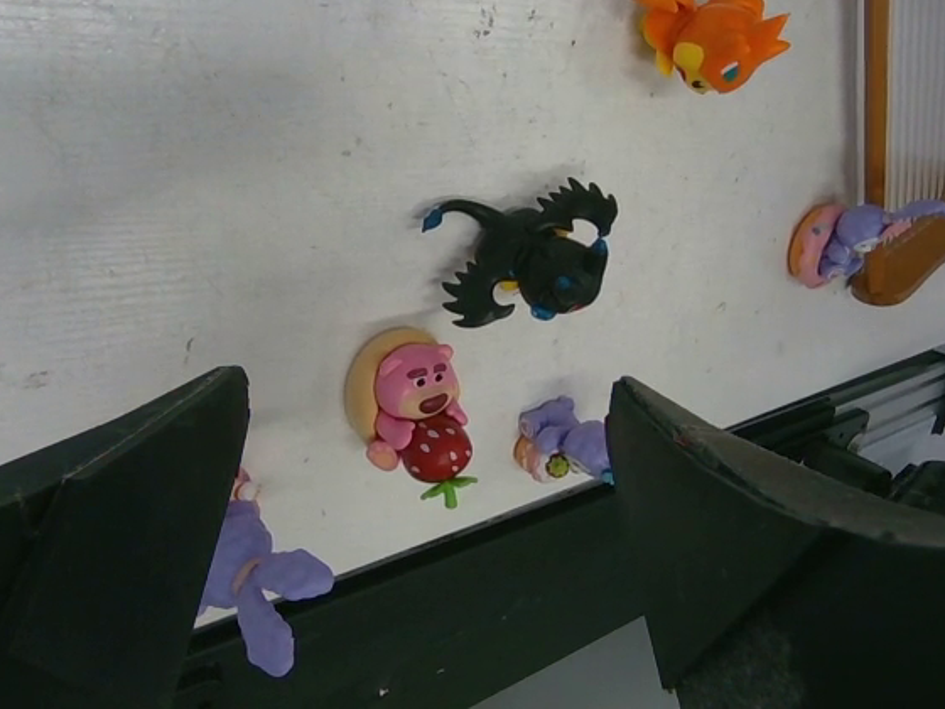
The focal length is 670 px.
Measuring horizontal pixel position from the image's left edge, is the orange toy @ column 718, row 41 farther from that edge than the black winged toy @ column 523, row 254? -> Yes.
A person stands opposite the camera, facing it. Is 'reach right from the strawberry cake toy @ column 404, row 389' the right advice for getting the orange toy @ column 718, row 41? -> No.
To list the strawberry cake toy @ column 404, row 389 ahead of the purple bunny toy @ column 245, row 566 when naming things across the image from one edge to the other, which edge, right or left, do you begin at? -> Right.
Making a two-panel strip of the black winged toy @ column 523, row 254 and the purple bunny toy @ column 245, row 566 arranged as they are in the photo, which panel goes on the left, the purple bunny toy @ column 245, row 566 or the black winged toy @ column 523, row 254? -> The purple bunny toy.
